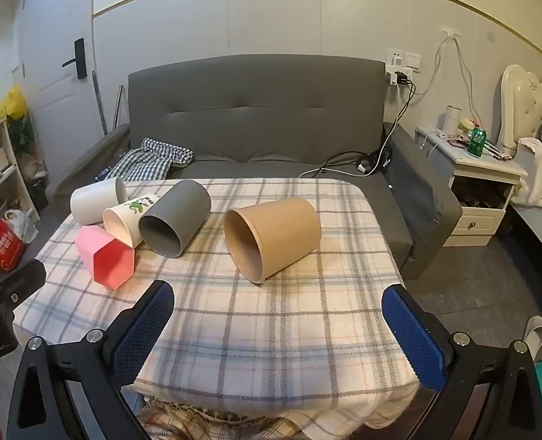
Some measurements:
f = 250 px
Taking depth into account, what's the distance between the spot at x=358, y=390 and the spot at x=423, y=107? Round it.

122 cm.

What depth would a depth sensor at the camera report for the spot at x=312, y=230? Round it.

28 cm.

Which has more distance from the camera: the spot at x=327, y=305 or the spot at x=423, y=107?

The spot at x=423, y=107.

how far the spot at x=289, y=161 from the spot at x=181, y=374
Round it.

93 cm.

Seen from the camera, which is farther off, the spot at x=289, y=161 or the spot at x=358, y=390?

The spot at x=289, y=161.

Quick one: depth of the spot at x=286, y=259? Round it.

27 cm.

how far away is the spot at x=181, y=374 from the camera in this shot
Round it.

19 cm.

how far between the spot at x=286, y=259 and the spot at x=327, y=305
Round it.

7 cm.

